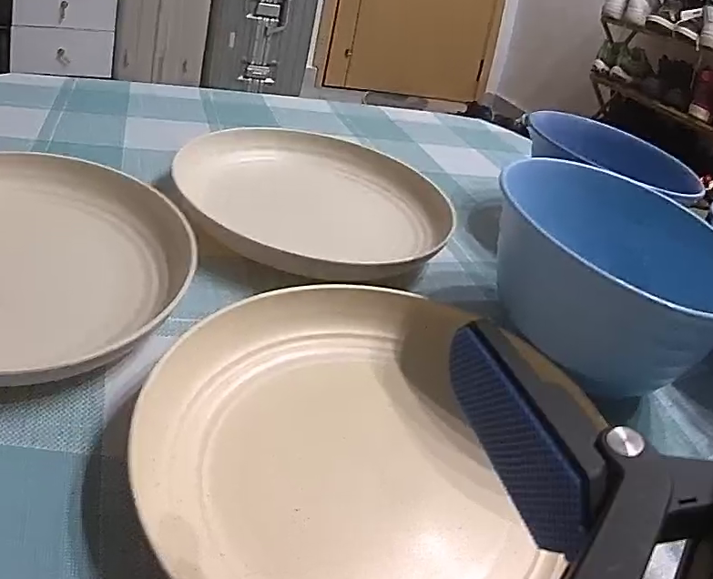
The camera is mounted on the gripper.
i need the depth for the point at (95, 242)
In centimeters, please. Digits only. 33.1
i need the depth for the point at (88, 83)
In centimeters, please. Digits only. 58.9
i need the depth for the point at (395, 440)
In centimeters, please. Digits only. 26.7
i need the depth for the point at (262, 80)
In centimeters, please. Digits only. 200.1
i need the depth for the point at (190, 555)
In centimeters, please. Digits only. 17.7
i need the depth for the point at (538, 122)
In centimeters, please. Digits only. 51.2
